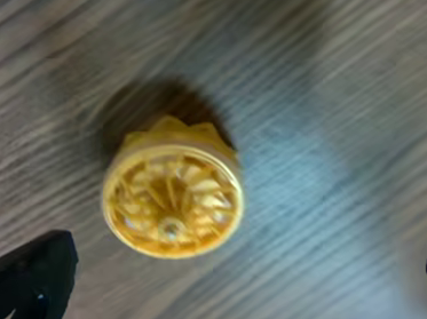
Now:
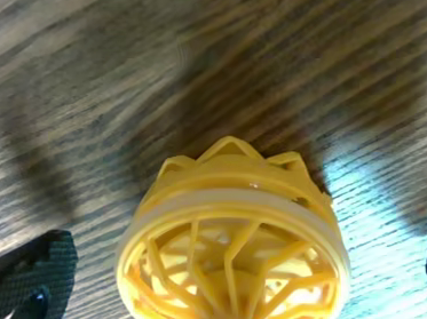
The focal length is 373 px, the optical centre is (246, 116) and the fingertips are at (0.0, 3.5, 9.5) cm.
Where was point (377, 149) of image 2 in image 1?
[267, 109]
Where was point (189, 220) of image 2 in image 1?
[143, 159]
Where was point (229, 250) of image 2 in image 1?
[169, 176]
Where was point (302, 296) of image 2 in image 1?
[215, 202]
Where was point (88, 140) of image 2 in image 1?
[75, 127]
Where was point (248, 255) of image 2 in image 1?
[180, 178]
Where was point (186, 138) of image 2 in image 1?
[139, 120]
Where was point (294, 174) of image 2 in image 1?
[209, 134]
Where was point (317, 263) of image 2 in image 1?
[221, 178]
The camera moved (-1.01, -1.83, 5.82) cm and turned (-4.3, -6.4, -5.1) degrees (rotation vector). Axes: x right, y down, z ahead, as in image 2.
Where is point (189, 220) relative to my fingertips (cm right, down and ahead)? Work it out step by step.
Match in image 1: (143, 159)
Lens distortion: small
With the camera's turn undone = (143, 159) rotated by (4.3, 6.4, 5.1) degrees = (185, 123)
Parallax in y = 123 − 220 = -97 px
Pixels from centre = 123 − 116 = 7 px
Depth = (focal length × move down − pixels from centre × move ahead) ÷ parallax = (373 × (-1.83) − 7 × 5.82) ÷ (-97) = (-682.59 − 40.74) ÷ (-97) = -723.33 ÷ (-97) = 7.5 cm
Right of the camera = (x − centre x) × depth ÷ focal length = (189 − 246) × 7.5 ÷ 373 = -1.1 cm
Down from the camera = (y − centre y) × depth ÷ focal length = (220 − 116) × 7.5 ÷ 373 = 2.1 cm
Offset = (right, down, depth) − fingertips = (-1.1, 2.1, 7.5) − (0.0, 3.5, 9.5) = (-1.1, -1.4, -2.0) cm
Between the fingers? no
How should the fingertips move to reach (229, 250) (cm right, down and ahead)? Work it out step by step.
Match in image 1: (169, 176)
Lens distortion: small
With the camera's turn undone = (169, 176) rotated by (4.3, 6.4, 5.1) degrees = (208, 142)
Parallax in y = 142 − 250 = -108 px
Pixels from centre = 142 − 116 = 26 px
Depth = (focal length × move down − pixels from centre × move ahead) ÷ parallax = (373 × (-1.83) − 26 × 5.82) ÷ (-108) = (-682.59 − 151.32) ÷ (-108) = -833.91 ÷ (-108) = 7.7 cm
Right of the camera = (x − centre x) × depth ÷ focal length = (229 − 246) × 7.7 ÷ 373 = -0.4 cm
Down from the camera = (y − centre y) × depth ÷ focal length = (250 − 116) × 7.7 ÷ 373 = 2.8 cm
Offset = (right, down, depth) − fingertips = (-0.4, 2.8, 7.7) − (0.0, 3.5, 9.5) = (-0.4, -0.7, -1.8) cm
Between the fingers? maybe
